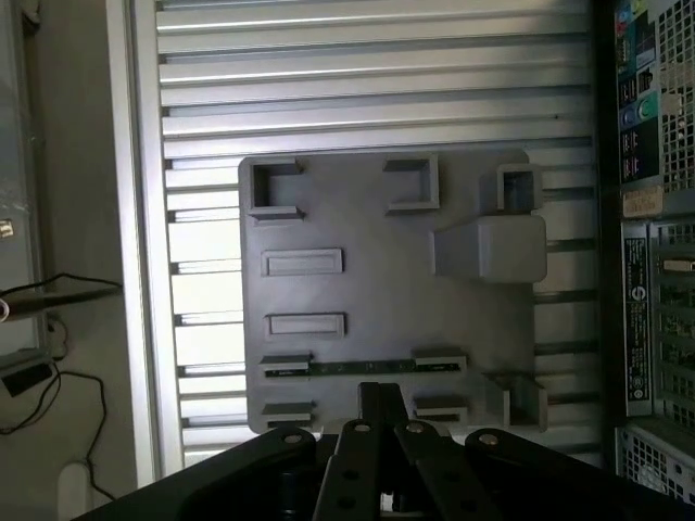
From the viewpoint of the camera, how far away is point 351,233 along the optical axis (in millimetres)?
316

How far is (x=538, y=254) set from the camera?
17.9 cm

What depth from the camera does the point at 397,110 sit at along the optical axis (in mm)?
324

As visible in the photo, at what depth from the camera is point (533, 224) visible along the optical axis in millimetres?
178

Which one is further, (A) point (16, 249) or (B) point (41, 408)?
(B) point (41, 408)

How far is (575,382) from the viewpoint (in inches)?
12.94

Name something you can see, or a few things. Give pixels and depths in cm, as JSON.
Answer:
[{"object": "computer case", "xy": [652, 326], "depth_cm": 30.5}]

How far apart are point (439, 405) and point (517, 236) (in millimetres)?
168

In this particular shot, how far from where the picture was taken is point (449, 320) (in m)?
0.32

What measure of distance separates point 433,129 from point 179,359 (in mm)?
261

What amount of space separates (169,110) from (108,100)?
1.02m

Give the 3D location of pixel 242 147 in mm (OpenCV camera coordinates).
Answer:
(-79, -90, 325)

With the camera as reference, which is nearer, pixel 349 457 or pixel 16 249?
pixel 349 457

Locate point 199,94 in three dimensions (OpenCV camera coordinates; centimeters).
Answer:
(-11.3, -13.1, 32.5)

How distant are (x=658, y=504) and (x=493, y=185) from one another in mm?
235

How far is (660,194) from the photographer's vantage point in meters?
0.27

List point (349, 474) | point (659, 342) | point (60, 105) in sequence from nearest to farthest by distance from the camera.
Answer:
point (349, 474), point (659, 342), point (60, 105)

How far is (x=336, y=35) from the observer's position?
32.4cm
